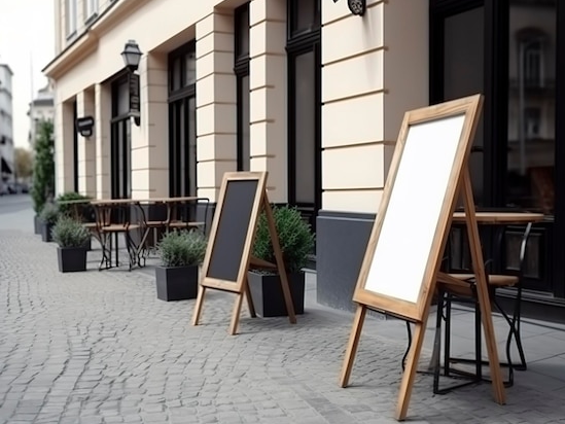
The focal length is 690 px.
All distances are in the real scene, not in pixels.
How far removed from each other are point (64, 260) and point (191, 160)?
157 inches

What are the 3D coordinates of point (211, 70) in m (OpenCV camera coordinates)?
(-1.24, -2.48, 12.03)

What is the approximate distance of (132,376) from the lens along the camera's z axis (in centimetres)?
504

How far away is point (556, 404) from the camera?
13.9ft

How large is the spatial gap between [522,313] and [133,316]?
3972 mm

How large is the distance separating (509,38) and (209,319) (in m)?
4.18

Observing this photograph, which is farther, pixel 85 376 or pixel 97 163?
pixel 97 163

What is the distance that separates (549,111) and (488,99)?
2.12 feet

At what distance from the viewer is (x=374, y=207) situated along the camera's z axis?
7.12m

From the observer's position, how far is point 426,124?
4643 mm

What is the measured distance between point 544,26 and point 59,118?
2105 cm

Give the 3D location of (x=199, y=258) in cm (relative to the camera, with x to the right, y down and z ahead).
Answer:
(-101, 57, 834)

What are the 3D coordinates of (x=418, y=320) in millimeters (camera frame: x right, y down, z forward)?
(793, 634, 4001)

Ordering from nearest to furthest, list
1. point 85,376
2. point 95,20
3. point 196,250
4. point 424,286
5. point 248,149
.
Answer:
point 424,286 → point 85,376 → point 196,250 → point 248,149 → point 95,20

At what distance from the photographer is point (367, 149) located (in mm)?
7233

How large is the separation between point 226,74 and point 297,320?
20.7 feet

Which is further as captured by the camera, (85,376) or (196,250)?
(196,250)

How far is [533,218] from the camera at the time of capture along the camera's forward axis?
15.0 feet

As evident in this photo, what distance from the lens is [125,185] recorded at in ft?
62.3

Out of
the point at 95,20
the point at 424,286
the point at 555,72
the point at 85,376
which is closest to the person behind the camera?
the point at 424,286

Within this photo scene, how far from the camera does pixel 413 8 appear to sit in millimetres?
7220

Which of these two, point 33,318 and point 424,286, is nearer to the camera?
point 424,286

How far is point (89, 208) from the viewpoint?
17.1 m
